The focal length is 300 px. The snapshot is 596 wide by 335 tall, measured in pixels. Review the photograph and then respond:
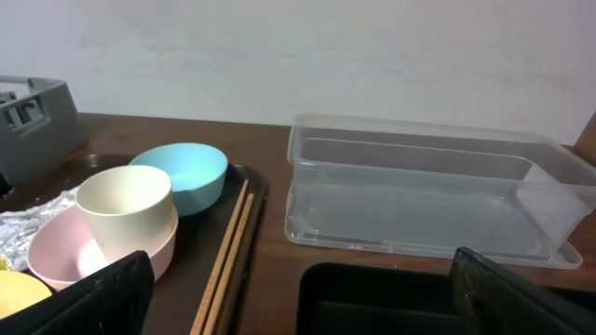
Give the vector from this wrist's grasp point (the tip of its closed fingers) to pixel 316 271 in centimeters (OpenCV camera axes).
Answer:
(1.8, 5.5, 16.3)

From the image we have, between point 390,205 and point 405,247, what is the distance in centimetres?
5.1

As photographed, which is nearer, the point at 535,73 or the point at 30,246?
the point at 30,246

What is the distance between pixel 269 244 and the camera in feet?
1.096

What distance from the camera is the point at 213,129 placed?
596 millimetres

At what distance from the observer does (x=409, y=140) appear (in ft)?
1.252

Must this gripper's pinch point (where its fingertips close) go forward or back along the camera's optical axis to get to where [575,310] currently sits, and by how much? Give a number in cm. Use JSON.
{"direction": "back", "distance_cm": 3.6}

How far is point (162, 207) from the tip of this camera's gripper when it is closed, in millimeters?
194

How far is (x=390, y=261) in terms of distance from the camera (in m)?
0.317

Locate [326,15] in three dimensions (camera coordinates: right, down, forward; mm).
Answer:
(53, -259, 517)

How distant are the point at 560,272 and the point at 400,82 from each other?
0.378 meters

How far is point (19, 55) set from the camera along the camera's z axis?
0.591 metres

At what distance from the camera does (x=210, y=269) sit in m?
0.298

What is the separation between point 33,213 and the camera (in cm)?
33.1

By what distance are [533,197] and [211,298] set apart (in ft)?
1.086

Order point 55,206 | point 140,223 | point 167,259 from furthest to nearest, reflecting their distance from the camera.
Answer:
point 55,206 > point 167,259 > point 140,223

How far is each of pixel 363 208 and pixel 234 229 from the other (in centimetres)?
14.5

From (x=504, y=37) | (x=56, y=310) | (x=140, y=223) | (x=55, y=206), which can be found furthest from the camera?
(x=504, y=37)

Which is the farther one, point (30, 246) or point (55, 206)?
point (55, 206)

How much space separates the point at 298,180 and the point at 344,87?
0.330 meters

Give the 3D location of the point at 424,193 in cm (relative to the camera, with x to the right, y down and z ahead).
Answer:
(13.2, 2.8, 30.8)

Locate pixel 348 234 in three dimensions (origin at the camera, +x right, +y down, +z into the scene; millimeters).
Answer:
(61, 79, 346)

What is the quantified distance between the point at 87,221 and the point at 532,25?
0.683 meters

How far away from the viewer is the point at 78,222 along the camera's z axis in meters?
0.292

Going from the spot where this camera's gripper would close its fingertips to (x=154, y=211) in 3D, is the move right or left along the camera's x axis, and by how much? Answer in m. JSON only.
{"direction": "left", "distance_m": 0.115}

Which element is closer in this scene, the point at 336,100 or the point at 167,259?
the point at 167,259

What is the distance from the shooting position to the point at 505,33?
0.510m
